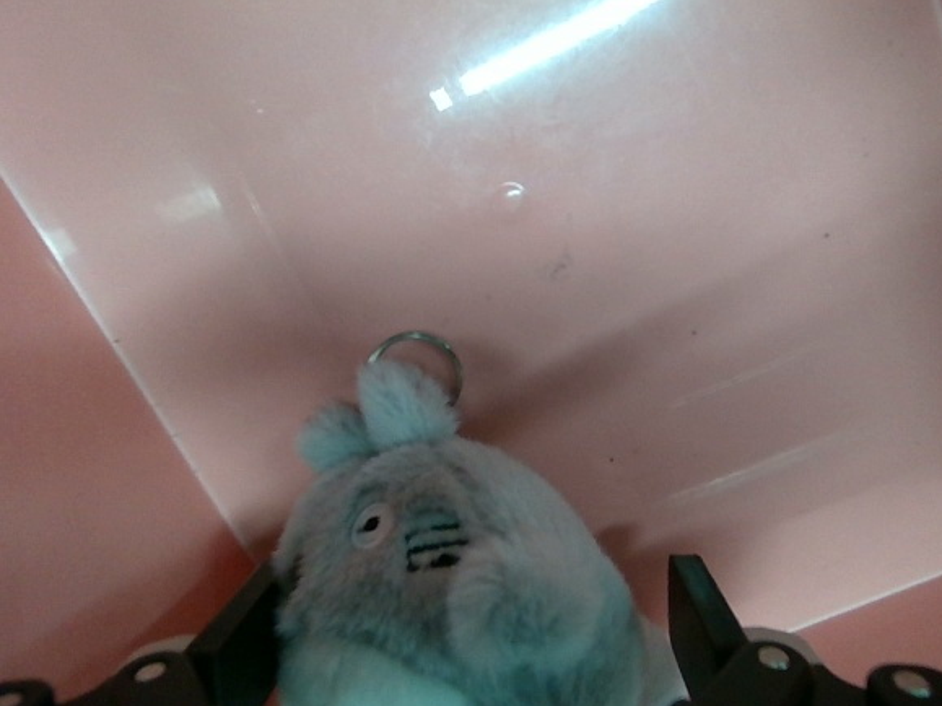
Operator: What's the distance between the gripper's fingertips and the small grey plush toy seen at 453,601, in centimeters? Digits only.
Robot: 6
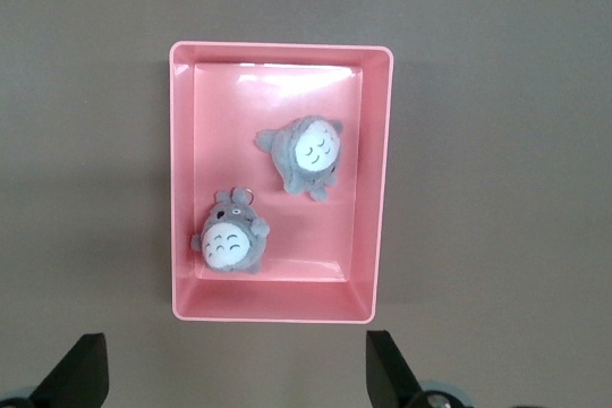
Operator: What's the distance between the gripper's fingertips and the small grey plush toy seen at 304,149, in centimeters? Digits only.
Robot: 36
